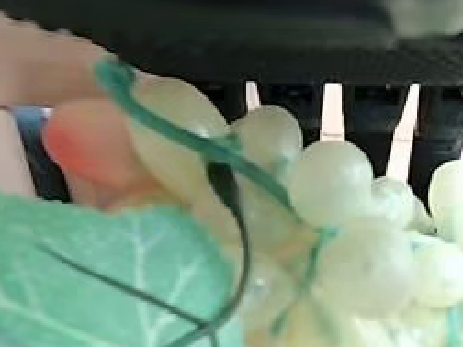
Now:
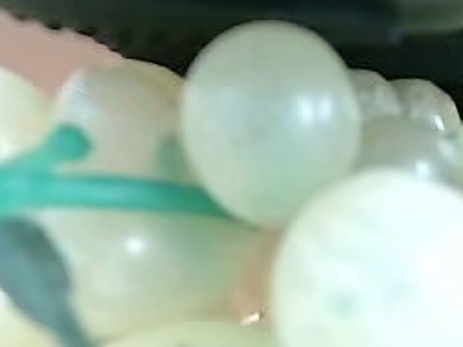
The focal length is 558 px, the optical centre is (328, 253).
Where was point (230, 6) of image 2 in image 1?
on the gripper
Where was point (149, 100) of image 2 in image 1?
moved
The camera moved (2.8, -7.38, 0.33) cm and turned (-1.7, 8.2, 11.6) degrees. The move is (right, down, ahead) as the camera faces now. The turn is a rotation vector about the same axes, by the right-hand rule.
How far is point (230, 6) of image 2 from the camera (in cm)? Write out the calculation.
Same point in image 1: it moves with the camera, so can't triangulate
Depth ≈ 6.0 cm
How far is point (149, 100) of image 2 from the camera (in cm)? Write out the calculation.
Same point in image 1: it moved, so can't triangulate
Depth ≈ 7.5 cm
